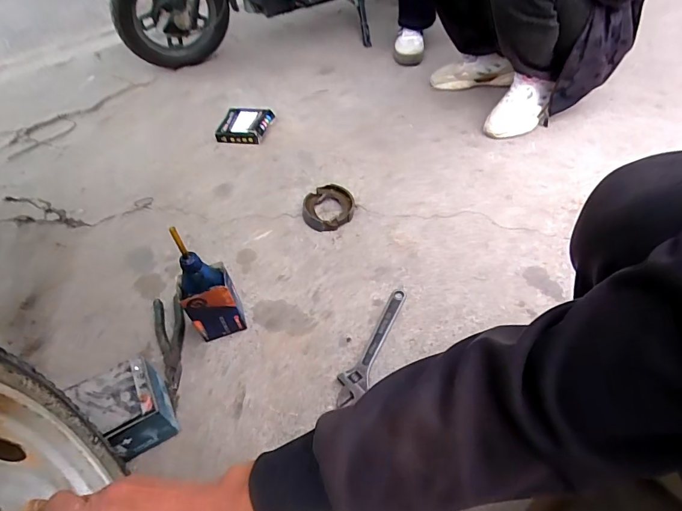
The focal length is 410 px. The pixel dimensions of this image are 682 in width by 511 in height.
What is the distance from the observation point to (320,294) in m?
0.773

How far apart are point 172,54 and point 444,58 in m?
0.920

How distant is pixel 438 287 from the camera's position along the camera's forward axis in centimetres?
76.0

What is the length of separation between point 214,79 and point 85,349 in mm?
1058

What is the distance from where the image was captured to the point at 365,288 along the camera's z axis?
30.38 inches

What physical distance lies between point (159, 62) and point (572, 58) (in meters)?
1.290

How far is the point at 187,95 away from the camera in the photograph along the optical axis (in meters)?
1.373

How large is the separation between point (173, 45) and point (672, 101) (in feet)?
4.897

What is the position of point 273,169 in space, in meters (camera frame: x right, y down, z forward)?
(-0.171, -0.220, 1.047)

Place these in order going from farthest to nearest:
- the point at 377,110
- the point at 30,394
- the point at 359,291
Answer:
the point at 377,110 → the point at 359,291 → the point at 30,394

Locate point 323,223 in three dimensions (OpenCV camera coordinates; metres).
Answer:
(-0.037, -0.066, 0.857)

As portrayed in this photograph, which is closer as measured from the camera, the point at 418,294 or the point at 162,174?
the point at 418,294

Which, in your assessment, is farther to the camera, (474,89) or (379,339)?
(474,89)

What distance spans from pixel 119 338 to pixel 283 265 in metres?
0.328

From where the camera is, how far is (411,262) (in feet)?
2.630

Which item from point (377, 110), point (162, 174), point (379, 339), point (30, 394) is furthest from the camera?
point (377, 110)

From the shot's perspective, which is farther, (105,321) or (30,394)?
(105,321)

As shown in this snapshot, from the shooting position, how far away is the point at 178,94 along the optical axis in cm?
139.1

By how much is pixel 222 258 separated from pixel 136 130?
0.512 meters

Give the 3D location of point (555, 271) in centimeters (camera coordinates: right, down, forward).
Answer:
(39.7, 3.0, 76.1)

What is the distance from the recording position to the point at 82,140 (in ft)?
3.805

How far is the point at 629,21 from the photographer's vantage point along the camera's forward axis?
2.958ft

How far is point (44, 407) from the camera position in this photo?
42.2cm
